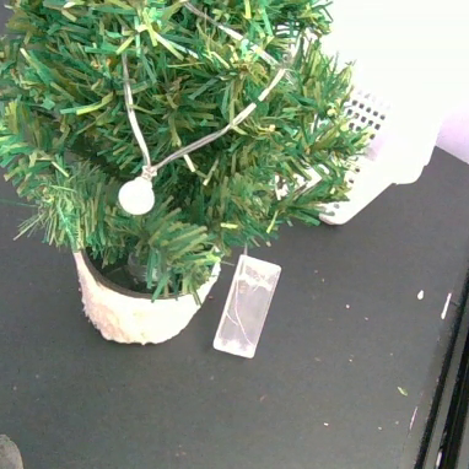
Question: Would you mind estimating how wide the white ball seen at <138, 199> is? Measure in mm. Number only.
Answer: 16

Question: distance from camera to the white ball seen at <138, 199>? Measure in mm. Number only.
Answer: 214

Question: What's the distance to the tree seen at <200, 60> from the camera position? Measure in mm. Number only.
Answer: 181

Question: I need the actual distance from the white pot seen at <127, 318> to the white ball seen at <138, 199>, not the on-screen one. Measure in mm. Number only.
Answer: 136

